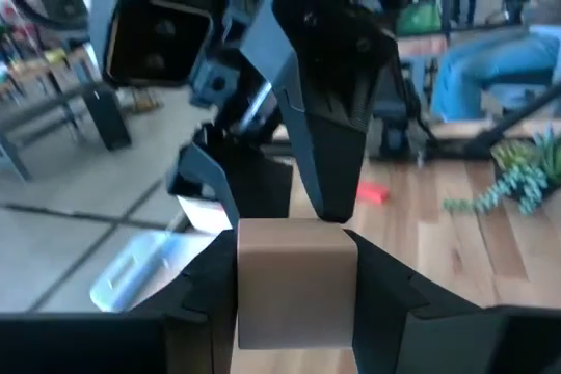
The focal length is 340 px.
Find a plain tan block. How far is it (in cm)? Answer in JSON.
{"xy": [296, 252], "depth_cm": 8.3}
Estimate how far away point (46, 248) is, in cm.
231.5
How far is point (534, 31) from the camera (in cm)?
151.6
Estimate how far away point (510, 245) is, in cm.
49.2
